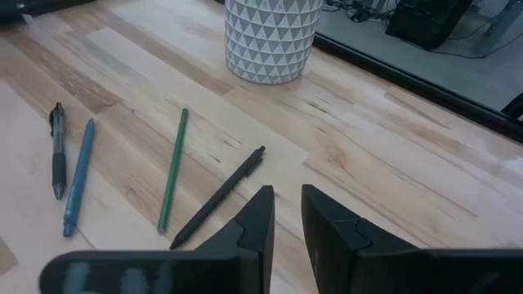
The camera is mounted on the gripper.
Where does the white patterned pot at [270, 24] sit relative to the end effector, in its frame, along all three axes? (Unit: inches) Leave out the unit. Use signs: + is right and up and forward.
[-0.1, +3.3, +10.4]
How far am I from the black pen at [57, 115], measured at the fingertips? (Unit: inches) Leave out the unit.
12.8
In gripper-forward terms, how far away is the blue pen at [80, 174] from the tips? (Unit: inches) Leave out the unit.
5.6
